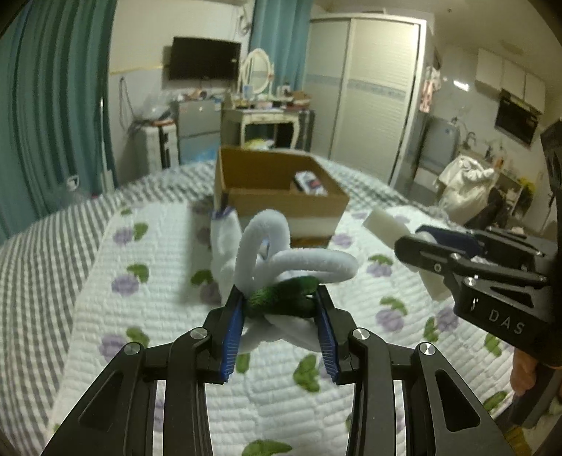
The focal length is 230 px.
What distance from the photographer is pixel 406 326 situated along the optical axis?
0.263 m

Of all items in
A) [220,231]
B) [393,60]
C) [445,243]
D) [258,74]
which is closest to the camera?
[445,243]

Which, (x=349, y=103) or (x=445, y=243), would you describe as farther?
(x=349, y=103)

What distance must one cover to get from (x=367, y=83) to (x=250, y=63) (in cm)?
124.0

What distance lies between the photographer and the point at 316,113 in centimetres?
254.5

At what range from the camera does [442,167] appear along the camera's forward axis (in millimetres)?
2546

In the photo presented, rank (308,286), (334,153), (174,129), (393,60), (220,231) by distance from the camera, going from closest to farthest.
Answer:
(308,286) → (220,231) → (174,129) → (393,60) → (334,153)

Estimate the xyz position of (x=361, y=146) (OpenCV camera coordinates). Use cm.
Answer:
(88.9, -90.2, 227.9)

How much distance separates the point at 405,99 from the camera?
67.46 inches

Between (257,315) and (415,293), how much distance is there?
321 mm

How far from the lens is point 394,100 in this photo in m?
1.805

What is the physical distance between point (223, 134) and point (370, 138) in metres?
1.538

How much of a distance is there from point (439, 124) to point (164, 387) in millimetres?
3614

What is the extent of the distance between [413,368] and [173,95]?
210.2cm

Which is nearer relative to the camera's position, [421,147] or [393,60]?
[393,60]

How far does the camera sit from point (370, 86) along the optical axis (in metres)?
1.913

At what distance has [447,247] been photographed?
0.115 metres

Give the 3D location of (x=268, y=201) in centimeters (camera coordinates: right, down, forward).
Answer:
(-1.8, -3.8, 32.3)

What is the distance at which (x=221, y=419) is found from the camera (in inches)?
6.36

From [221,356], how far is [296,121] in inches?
98.47

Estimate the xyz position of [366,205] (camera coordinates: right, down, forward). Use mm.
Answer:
(223, -59, 565)

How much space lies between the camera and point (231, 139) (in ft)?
6.708
